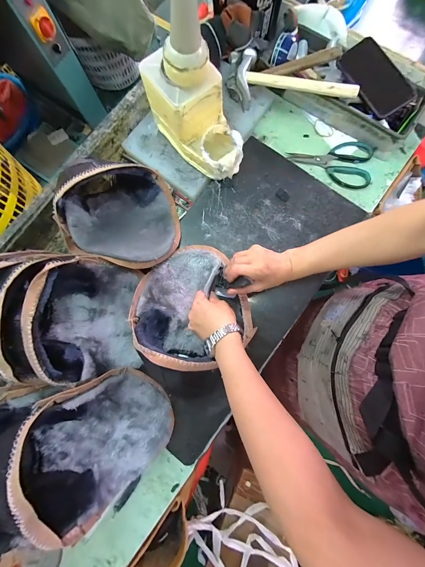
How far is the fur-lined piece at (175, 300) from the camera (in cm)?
40.2
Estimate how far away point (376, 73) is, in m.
0.464
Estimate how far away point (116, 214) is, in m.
0.386
